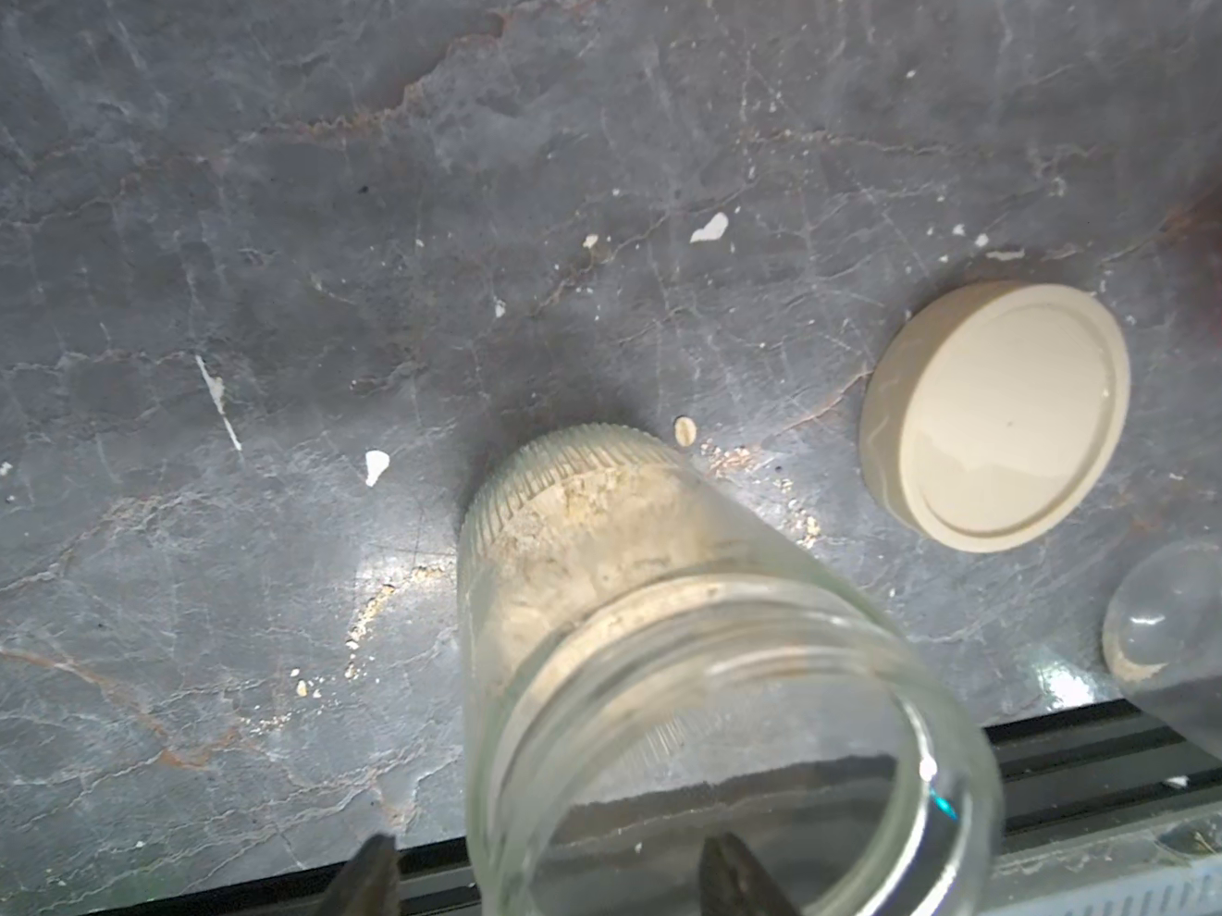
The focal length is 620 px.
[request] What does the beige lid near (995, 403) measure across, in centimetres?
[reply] 8.2
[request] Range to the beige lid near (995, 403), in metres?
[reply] 0.190
